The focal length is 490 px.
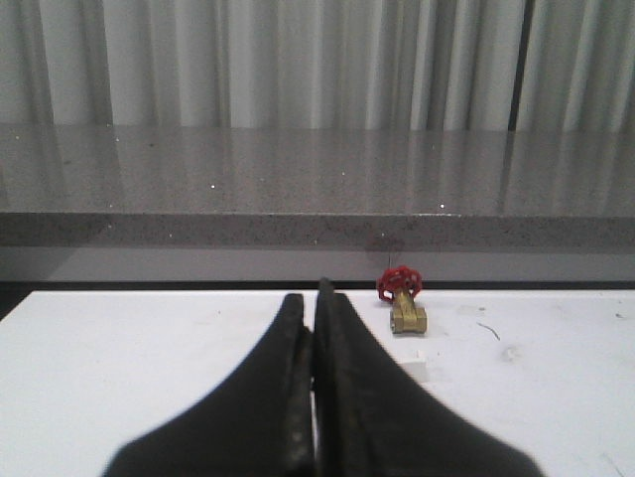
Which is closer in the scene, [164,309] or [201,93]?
[164,309]

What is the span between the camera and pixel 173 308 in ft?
1.772

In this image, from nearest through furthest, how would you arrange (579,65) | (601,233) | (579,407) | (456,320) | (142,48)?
(579,407) → (456,320) → (601,233) → (142,48) → (579,65)

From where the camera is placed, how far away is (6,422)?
1.215ft

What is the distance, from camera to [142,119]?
107.6cm

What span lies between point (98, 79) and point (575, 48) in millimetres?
1063

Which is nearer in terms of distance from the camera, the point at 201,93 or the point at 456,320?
the point at 456,320

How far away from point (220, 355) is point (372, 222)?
225mm

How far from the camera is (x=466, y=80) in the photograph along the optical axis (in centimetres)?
102.6

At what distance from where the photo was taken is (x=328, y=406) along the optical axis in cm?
8.8

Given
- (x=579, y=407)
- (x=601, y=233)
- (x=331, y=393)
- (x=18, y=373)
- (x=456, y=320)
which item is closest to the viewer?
(x=331, y=393)

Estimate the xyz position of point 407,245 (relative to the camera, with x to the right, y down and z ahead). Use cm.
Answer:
(10.6, 3.5, 58.0)

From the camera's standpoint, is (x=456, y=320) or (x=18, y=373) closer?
(x=18, y=373)

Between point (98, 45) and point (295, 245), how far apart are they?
733 millimetres

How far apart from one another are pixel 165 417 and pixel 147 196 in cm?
30.9

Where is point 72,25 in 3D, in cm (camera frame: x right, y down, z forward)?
(-49.8, -38.7, 99.5)

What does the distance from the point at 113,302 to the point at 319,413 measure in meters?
0.510

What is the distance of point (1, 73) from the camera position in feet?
3.342

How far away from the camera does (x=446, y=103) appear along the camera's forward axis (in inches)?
41.12

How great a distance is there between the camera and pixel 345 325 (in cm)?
10.3

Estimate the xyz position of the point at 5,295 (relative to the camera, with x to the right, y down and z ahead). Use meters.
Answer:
(-0.366, 0.093, 0.574)

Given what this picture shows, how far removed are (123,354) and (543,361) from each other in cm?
39.2

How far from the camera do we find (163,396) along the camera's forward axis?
403mm
